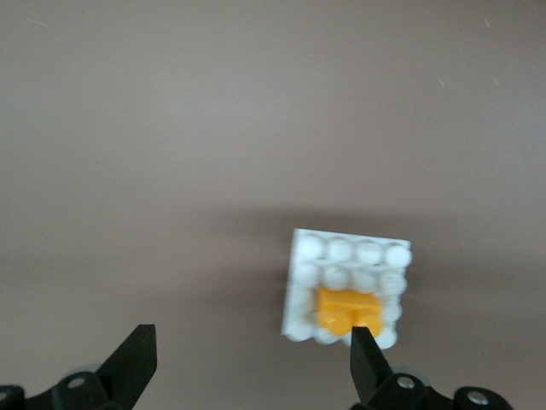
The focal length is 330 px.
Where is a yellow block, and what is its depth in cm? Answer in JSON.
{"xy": [342, 309], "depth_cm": 34.4}
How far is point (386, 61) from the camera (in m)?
0.349
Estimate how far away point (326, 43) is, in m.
0.345
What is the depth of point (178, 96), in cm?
35.4
